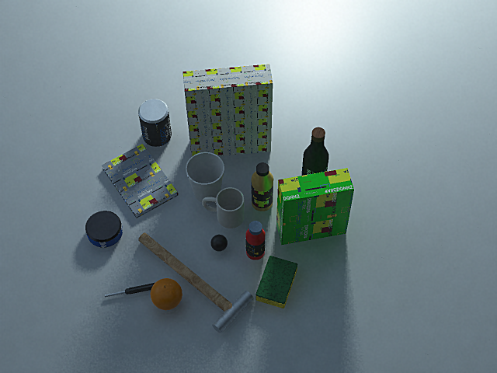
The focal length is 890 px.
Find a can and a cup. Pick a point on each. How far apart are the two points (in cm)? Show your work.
Can: pixel (154, 122), depth ≈ 216.9 cm
Cup: pixel (205, 172), depth ≈ 217.6 cm
Offset across the image ≈ 17.3 cm
Depth offset = 217.6 − 216.9 = 0.7 cm
Distance = √(offset across the image² + depth offset²) = √(17.3² + 0.7²) = 17.3 cm
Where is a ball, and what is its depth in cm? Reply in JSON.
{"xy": [219, 242], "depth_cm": 207.2}
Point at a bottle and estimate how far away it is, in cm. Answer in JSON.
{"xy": [255, 241], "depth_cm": 201.6}
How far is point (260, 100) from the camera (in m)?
2.067
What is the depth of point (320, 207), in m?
1.995
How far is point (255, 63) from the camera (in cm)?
240.2
